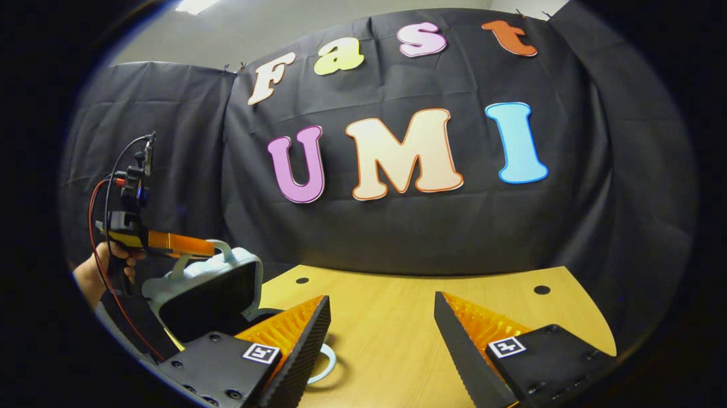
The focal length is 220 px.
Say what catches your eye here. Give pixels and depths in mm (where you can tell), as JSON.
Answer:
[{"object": "tabletop", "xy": [392, 344], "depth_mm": 376}, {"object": "suitcase", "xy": [209, 288]}]

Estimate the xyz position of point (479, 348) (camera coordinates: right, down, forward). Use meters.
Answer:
(0.053, 0.079, 0.067)

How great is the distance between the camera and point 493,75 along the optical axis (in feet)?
1.680

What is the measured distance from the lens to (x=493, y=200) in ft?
1.849

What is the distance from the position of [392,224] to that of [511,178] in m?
0.421

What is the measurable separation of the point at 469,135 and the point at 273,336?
2.274 feet

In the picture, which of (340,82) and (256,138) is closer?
(340,82)

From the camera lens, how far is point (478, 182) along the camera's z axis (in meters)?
0.576

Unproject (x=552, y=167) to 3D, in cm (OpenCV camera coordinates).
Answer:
(60.7, -13.4, 47.8)

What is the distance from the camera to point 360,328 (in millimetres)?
449

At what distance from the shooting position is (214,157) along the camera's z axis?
86.9 cm

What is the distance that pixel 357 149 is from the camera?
0.686m

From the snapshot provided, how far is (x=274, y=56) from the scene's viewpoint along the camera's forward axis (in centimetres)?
83.1

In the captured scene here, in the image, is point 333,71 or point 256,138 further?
point 256,138

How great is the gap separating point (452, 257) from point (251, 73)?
56.60 inches

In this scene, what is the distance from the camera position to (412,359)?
32.0cm

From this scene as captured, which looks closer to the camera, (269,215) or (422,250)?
(422,250)

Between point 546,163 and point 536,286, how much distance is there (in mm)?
441
